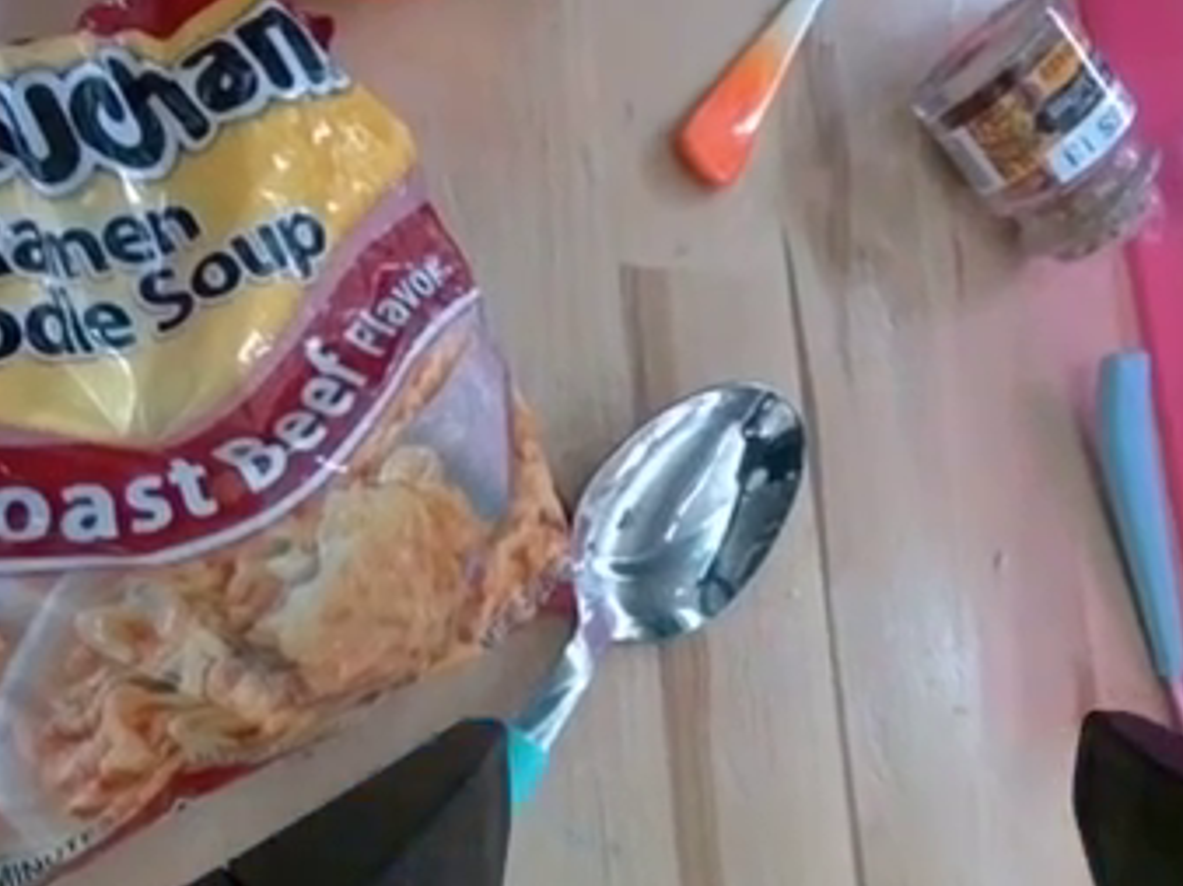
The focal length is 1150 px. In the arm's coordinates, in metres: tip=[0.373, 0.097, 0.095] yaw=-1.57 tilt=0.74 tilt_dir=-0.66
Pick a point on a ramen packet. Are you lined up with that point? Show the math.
Ramen packet: pixel (57, 488)
Going straight down, the gripper lands at: (467, 798)
Offset right in the image ≈ -0.067 m
Offset up in the image ≈ 0.034 m
Image right, in the arm's axes = (cos(yaw), sin(yaw)) = (cos(-1.57), sin(-1.57)) = (0.001, -1.000)
Image up, in the arm's axes = (-sin(yaw), cos(yaw)) = (1.000, 0.001)
Move = offset right × image right + offset up × image up = -0.067 × (0.001, -1.000) + 0.034 × (1.000, 0.001) = (0.034, 0.067) m
Goal = tip + move = (0.373, 0.097) + (0.034, 0.067) = (0.407, 0.164) m
Length of the move = √(0.034² + 0.067²) = 0.075 m
Lined up (within 0.02 m)? 0.075 ≥ 0.02, so no
